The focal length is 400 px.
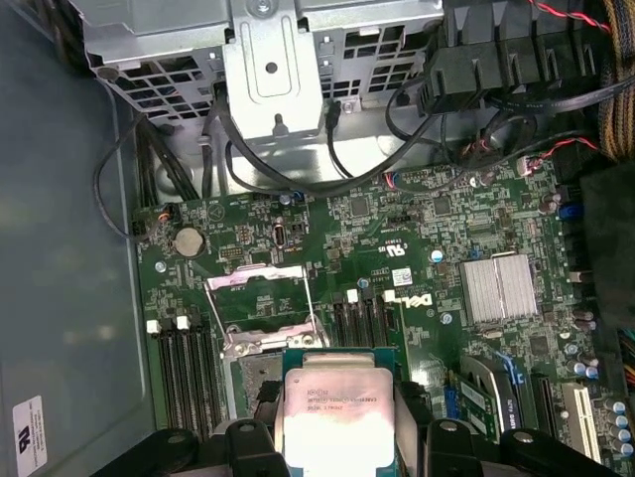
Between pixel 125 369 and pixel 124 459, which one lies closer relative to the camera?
pixel 124 459

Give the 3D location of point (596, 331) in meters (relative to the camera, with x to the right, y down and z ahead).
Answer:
(0.191, 0.060, 0.264)

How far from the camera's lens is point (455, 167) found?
0.887ft

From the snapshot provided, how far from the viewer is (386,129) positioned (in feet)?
0.979

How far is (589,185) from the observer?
245 millimetres

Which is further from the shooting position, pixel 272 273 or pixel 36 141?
pixel 272 273

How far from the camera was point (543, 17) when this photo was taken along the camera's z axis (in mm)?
209

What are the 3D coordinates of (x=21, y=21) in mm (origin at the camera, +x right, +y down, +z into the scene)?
(-147, -111, 196)

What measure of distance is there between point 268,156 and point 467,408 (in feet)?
0.715

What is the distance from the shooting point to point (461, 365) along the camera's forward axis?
0.249 meters

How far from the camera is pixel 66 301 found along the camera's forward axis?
201 mm

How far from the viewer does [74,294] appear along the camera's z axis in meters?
0.210

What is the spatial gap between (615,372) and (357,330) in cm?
17.0

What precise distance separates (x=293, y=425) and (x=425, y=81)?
0.622 feet

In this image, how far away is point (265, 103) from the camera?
20.3cm

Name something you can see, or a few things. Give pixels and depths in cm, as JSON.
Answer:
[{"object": "cpu", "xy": [337, 407], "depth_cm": 14.8}, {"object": "ribbed silver heat sink", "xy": [501, 288], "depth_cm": 26.6}]

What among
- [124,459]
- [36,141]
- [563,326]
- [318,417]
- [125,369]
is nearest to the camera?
[124,459]

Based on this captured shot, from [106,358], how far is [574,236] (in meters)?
0.314
